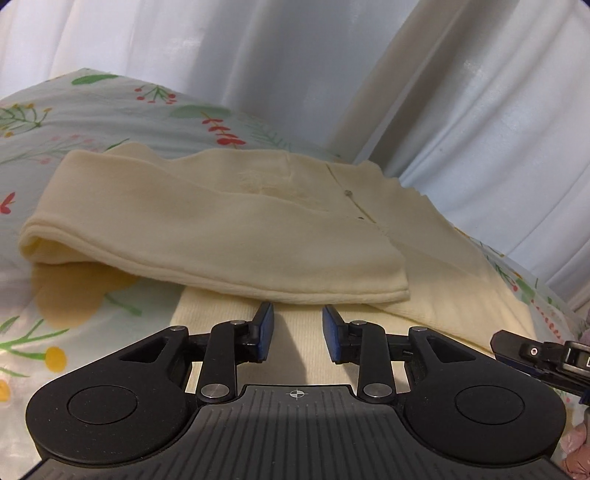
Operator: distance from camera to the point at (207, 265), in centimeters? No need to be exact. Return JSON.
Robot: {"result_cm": 17}
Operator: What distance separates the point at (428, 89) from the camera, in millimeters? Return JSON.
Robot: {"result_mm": 330}
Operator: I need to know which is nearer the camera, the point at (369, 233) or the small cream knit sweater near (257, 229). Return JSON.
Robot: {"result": "small cream knit sweater near (257, 229)"}
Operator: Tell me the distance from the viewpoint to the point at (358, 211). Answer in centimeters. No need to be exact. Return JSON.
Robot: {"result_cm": 29}
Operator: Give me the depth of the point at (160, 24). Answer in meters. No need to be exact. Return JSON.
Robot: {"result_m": 0.29}
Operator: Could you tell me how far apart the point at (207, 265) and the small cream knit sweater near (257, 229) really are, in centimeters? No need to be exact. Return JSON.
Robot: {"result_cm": 6}
